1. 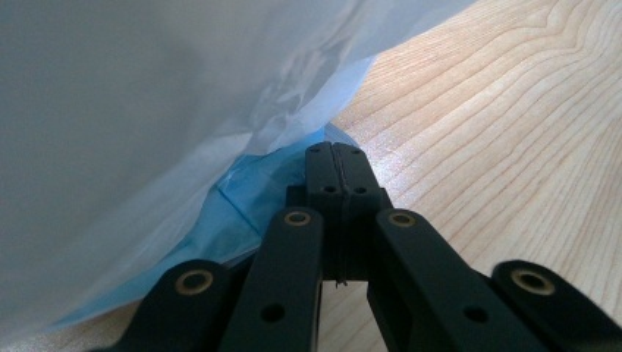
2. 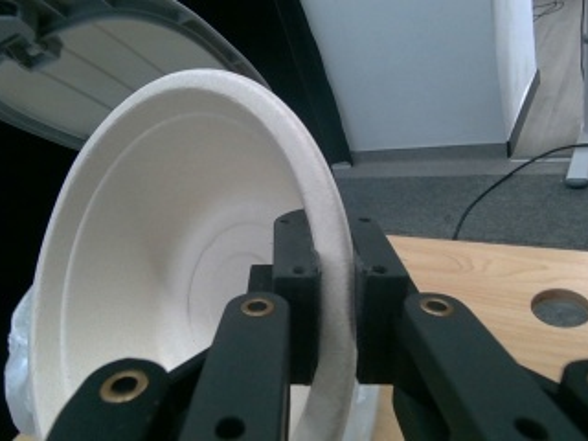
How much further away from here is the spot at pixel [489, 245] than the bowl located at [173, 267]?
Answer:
Roughly 273 millimeters.
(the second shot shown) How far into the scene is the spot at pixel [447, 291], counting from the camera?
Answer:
Approximately 454 millimeters.
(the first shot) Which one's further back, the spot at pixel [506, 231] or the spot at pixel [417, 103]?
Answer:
The spot at pixel [417, 103] is the more distant one.
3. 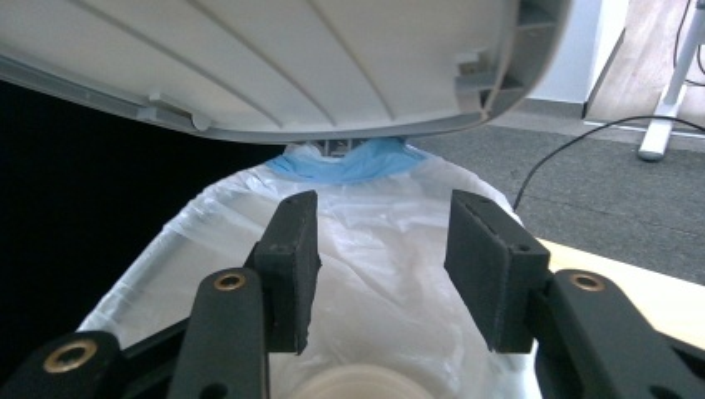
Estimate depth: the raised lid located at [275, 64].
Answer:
Maybe 136 millimeters.
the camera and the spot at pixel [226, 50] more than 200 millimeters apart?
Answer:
No.
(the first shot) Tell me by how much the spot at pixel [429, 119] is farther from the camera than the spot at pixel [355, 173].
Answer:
Close to 66 millimeters.
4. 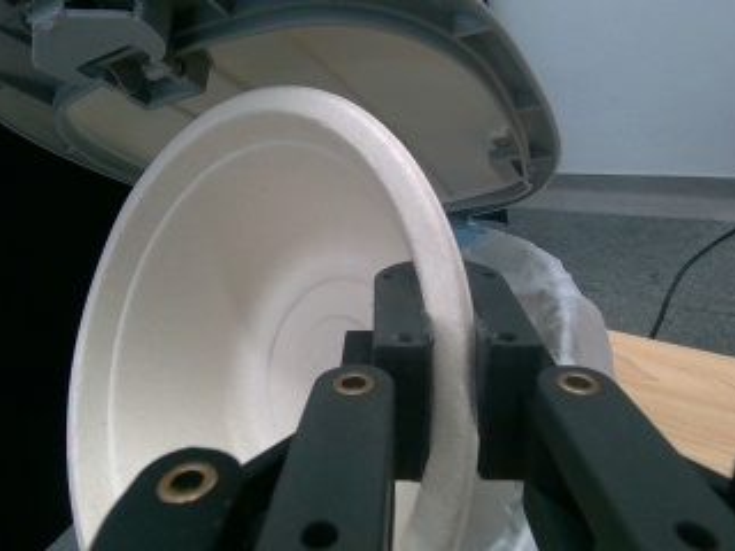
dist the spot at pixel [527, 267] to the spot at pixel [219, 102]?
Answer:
approx 146 millimeters
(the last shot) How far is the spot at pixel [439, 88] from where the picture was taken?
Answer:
Approximately 160 millimeters.
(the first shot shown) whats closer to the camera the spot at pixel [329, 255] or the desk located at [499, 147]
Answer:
The spot at pixel [329, 255] is closest.
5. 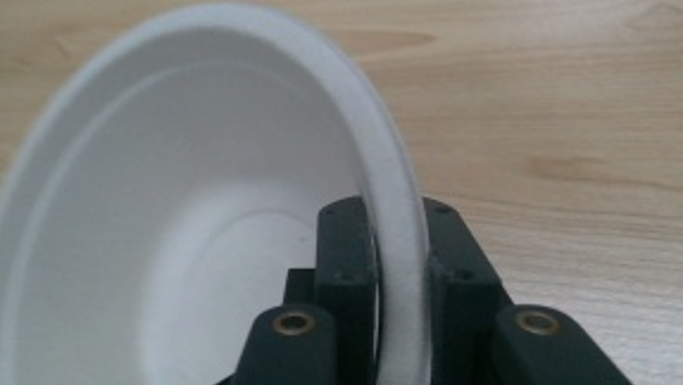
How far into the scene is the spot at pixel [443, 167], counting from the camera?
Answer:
Maybe 162 millimeters.
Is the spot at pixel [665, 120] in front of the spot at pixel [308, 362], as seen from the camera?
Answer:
No.
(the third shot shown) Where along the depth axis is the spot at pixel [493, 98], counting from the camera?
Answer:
Around 127 millimeters.
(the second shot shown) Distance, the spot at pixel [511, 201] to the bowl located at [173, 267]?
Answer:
About 1519 millimeters apart.
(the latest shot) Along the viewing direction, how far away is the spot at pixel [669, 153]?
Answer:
About 144 millimeters.
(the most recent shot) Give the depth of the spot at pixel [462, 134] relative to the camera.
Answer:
Roughly 166 millimeters from the viewpoint.
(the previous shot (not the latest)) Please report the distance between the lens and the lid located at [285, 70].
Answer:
About 160 millimeters.
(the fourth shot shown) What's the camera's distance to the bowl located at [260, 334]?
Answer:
Roughly 208 millimeters from the viewpoint.
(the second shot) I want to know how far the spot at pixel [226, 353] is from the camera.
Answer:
Somewhere near 61 millimeters.
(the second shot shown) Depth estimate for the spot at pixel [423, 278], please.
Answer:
It's roughly 485 millimeters from the lens.
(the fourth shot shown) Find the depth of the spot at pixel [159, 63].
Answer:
Looks like 132 millimeters.
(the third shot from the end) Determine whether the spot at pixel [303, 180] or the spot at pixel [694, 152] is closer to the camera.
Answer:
The spot at pixel [303, 180] is closest.
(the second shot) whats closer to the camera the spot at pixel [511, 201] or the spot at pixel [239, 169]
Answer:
The spot at pixel [239, 169] is nearer.
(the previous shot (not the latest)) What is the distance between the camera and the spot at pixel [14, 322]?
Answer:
Somewhere near 837 millimeters.
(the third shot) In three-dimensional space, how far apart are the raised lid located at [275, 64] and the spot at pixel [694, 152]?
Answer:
Close to 1633 millimeters.
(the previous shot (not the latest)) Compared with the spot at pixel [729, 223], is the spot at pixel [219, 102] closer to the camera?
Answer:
Yes.
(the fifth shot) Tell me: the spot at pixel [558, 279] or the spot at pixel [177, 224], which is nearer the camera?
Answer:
The spot at pixel [558, 279] is nearer the lens.
